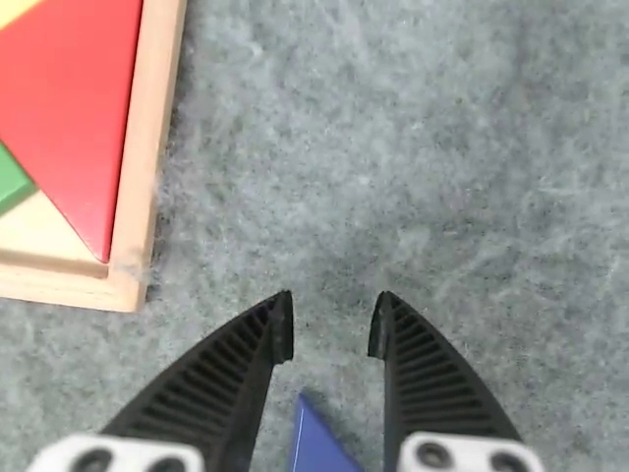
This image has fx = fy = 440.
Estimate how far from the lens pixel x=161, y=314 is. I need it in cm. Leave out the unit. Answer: 14.7
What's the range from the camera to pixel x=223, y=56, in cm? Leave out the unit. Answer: 14.0
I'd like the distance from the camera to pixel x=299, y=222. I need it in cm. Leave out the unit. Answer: 14.8
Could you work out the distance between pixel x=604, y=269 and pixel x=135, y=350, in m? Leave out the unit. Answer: 0.166
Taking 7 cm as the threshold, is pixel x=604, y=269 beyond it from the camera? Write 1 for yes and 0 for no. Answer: 1
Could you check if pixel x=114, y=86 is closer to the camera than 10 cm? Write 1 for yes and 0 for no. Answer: 0
